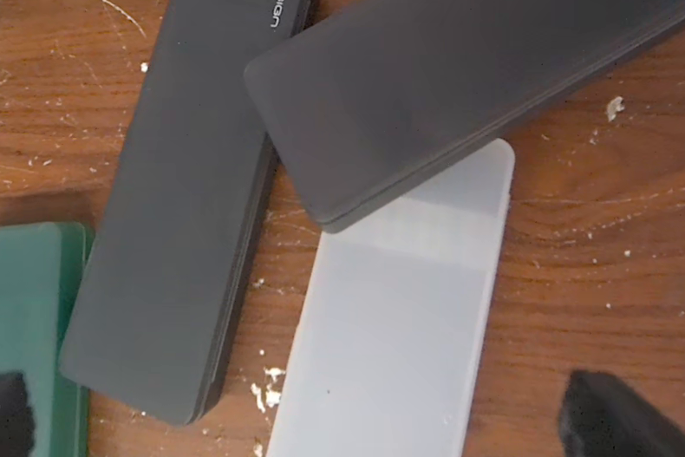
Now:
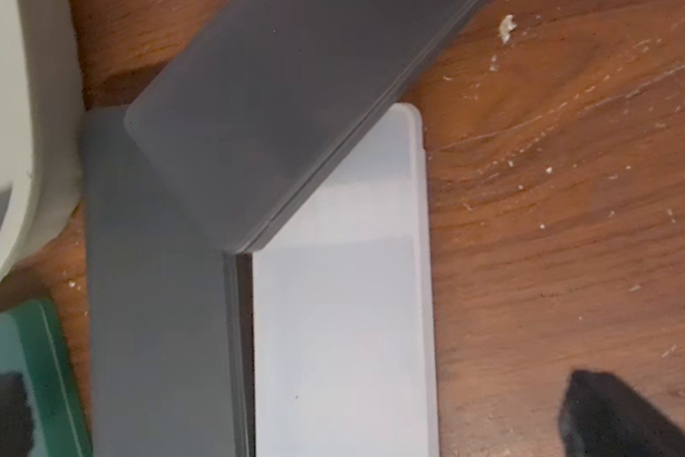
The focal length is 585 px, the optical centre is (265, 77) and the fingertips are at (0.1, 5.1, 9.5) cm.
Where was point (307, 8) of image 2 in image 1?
[442, 24]
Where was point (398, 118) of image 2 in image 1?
[498, 154]
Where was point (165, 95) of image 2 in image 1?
[285, 62]
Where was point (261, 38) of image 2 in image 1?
[391, 38]
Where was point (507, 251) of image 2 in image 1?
[567, 319]
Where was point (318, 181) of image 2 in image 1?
[412, 184]
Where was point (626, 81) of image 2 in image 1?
out of view
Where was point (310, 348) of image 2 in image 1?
[355, 350]
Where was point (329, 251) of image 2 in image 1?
[397, 260]
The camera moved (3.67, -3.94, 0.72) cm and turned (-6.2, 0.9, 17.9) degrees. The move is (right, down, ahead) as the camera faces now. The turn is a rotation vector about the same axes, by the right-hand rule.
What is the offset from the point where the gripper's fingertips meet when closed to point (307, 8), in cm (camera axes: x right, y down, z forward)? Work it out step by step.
Same point in image 1: (442, 24)
Lens distortion: small
With the camera's turn undone = (442, 24) rotated by (6.2, -0.9, -17.9) degrees = (401, -91)
Disparity in y = -91 - 8 = -99 px
Pixels from centre = -91 - 77 = -168 px
Depth = (focal length × move down - pixels from centre × move ahead) / disparity = (585 × (-3.94) - (-168) × 0.72) / (-99) = (-2304.9 - (-120.96)) / (-99) = -2183.94 / (-99) = 22.1 cm
Right of the camera ≈ 1.6 cm
Down from the camera ≈ -2.4 cm
From the fingertips = (right, down, depth) - fingertips = (1.6, -2.4, 22.1) - (0.1, 5.1, 9.5) = (1.5, -7.5, 12.6) cm
Is that point where the fingertips would close? no
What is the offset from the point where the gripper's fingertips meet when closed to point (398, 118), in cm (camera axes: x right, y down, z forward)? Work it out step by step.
Same point in image 1: (498, 154)
Lens distortion: small
With the camera's turn undone = (498, 154) rotated by (6.2, -0.9, -17.9) degrees = (490, 18)
Disparity in y = 18 - 118 = -100 px
Pixels from centre = 18 - 77 = -59 px
Depth = (focal length × move down - pixels from centre × move ahead) / disparity = (585 × (-3.94) - (-59) × 0.72) / (-100) = (-2304.9 - (-42.48)) / (-100) = -2262.42 / (-100) = 22.6 cm
Right of the camera = (x - centre x) × depth / focal length = (398 - 265) × 22.6 / 585 = 5.1 cm
Down from the camera = (y - centre y) × depth / focal length = (118 - 77) × 22.6 / 585 = 1.6 cm
From the fingertips = (right, down, depth) - fingertips = (5.1, 1.6, 22.6) - (0.1, 5.1, 9.5) = (5.0, -3.5, 13.1) cm
Is that point where the fingertips would close? no
